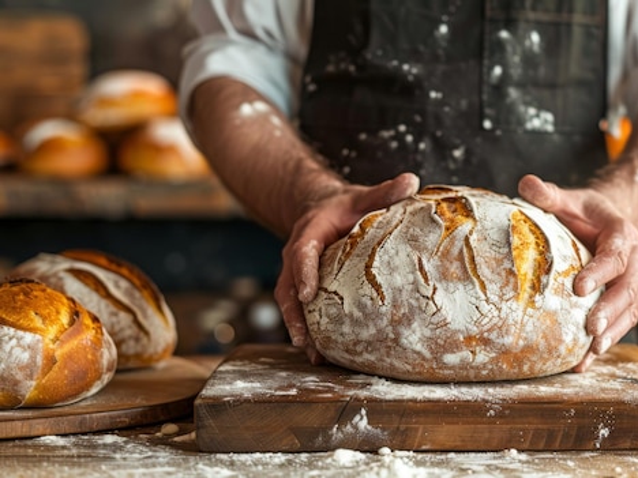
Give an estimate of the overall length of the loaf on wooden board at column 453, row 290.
0.25m
